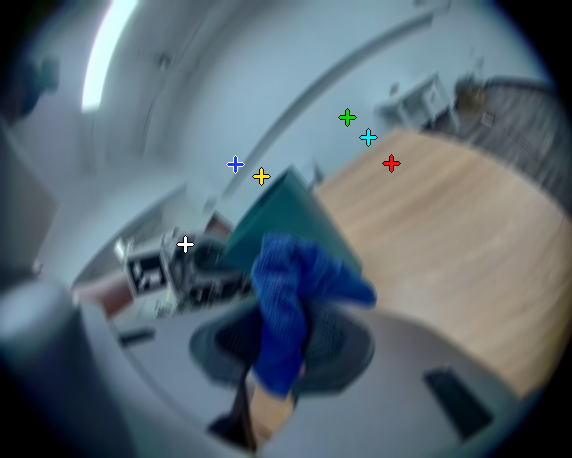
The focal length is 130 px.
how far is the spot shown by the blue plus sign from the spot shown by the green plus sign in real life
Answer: 6.0 feet.
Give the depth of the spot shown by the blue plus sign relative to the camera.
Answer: 6.8 feet.
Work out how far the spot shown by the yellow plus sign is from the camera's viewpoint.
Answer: 7.4 feet.
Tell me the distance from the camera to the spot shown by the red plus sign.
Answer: 1.5 feet.
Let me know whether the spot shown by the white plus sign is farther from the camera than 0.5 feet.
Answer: Yes.
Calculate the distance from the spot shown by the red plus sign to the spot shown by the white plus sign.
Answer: 2.4 feet.
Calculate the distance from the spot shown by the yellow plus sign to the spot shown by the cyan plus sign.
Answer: 5.9 feet.
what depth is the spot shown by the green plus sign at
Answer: 4.9 feet.
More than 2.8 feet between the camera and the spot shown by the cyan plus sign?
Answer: Yes.
